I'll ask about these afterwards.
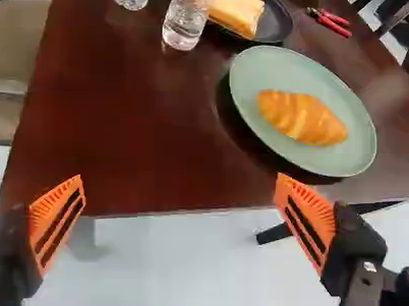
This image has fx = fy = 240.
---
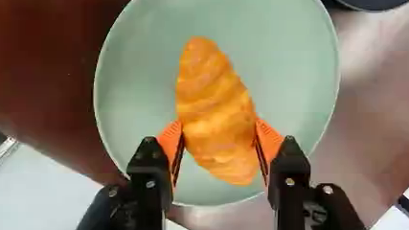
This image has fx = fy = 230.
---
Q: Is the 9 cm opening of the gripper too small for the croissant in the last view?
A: no
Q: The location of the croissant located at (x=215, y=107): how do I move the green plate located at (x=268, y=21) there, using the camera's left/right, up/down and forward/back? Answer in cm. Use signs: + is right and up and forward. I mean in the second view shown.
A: [-5.2, -8.0, -6.0]
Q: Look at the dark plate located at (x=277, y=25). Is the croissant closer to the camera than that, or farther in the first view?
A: closer
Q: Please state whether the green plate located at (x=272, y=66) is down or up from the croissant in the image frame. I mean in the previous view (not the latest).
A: up
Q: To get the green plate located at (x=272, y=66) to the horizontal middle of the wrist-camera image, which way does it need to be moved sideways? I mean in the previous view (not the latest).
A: left
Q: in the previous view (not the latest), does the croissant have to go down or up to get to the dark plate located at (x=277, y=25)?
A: up
